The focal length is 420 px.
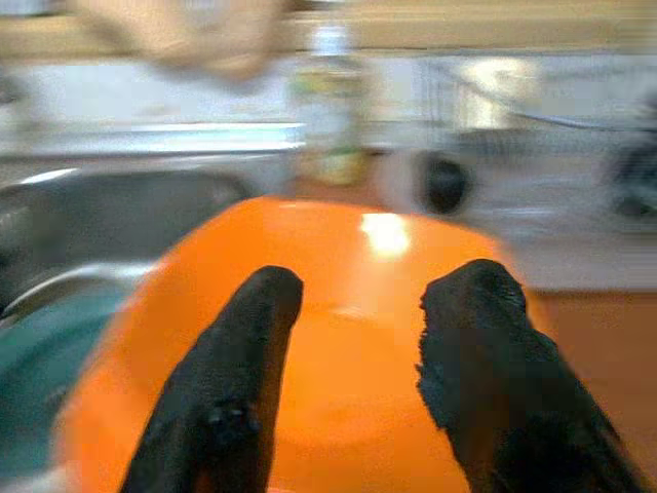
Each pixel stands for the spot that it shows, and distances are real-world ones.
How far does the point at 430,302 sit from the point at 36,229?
1.866 feet

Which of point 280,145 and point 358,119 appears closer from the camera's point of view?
point 358,119

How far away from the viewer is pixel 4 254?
1.637 feet

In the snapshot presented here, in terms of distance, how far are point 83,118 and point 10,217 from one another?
0.529 feet

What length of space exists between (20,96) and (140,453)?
2.168 feet

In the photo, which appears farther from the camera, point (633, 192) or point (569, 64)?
point (569, 64)

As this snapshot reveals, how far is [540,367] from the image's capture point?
0.207ft

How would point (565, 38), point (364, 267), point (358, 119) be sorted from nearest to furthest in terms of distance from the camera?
point (364, 267), point (358, 119), point (565, 38)

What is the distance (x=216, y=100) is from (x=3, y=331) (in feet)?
1.15

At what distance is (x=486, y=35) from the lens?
0.51 m

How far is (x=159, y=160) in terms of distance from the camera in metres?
0.53

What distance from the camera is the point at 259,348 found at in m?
0.07

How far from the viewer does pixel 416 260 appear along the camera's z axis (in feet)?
0.82

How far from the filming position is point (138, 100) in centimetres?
54.7

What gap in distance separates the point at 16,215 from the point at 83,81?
190 millimetres

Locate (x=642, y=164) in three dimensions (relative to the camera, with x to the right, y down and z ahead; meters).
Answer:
(0.252, -0.061, 0.328)

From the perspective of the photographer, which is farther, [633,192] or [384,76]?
[384,76]

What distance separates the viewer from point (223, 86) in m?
0.54

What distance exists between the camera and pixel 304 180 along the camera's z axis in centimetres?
46.7

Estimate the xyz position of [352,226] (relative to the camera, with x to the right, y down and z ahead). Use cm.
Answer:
(1.6, -0.9, 26.9)

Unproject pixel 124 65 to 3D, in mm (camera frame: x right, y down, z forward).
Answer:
(-260, -225, 527)

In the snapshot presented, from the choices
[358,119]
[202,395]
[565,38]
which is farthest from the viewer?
[565,38]

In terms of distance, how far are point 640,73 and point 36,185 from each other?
29.82 inches
